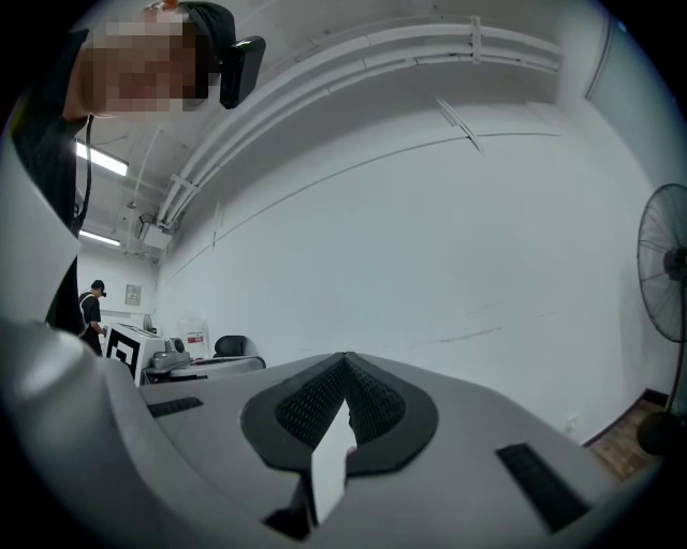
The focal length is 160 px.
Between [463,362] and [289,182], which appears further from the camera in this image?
[289,182]

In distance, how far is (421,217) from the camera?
0.752 meters

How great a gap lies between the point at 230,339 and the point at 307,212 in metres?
1.138

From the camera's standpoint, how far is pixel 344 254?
0.883 m

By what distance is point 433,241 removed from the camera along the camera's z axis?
2.331 ft

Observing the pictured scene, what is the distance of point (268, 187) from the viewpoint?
130.7cm

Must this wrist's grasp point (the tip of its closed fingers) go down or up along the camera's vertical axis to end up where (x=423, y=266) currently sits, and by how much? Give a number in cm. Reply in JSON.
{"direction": "up", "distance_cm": 8.5}

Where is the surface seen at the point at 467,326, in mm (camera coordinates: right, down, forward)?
(535, 233, 590)

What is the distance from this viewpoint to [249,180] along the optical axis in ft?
4.942

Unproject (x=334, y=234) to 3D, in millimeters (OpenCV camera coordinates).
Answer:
(-61, -229, 930)

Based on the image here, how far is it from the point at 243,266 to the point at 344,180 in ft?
3.445

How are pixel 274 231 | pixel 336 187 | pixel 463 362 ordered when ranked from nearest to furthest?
1. pixel 463 362
2. pixel 336 187
3. pixel 274 231

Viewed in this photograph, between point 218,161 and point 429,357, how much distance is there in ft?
7.530

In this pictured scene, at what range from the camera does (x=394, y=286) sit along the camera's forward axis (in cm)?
75.0

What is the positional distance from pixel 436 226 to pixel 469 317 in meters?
0.451

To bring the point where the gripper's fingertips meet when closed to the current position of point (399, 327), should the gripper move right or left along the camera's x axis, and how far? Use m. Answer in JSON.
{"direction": "right", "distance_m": 0.261}

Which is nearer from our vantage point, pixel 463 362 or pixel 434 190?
pixel 463 362

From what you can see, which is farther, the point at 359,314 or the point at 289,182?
the point at 289,182

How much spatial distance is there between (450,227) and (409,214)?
0.700ft

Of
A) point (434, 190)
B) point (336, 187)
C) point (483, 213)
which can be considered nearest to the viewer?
point (483, 213)

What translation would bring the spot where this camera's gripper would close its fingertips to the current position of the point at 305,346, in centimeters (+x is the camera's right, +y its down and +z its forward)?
(-22.2, 37.5, 77.2)

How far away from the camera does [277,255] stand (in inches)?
42.71

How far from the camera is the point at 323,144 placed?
1142mm

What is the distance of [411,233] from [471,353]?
0.626 meters

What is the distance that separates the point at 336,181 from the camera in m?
1.001

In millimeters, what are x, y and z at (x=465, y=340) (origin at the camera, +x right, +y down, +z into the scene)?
(526, 294, 582)

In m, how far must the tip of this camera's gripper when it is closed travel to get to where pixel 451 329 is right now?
0.723
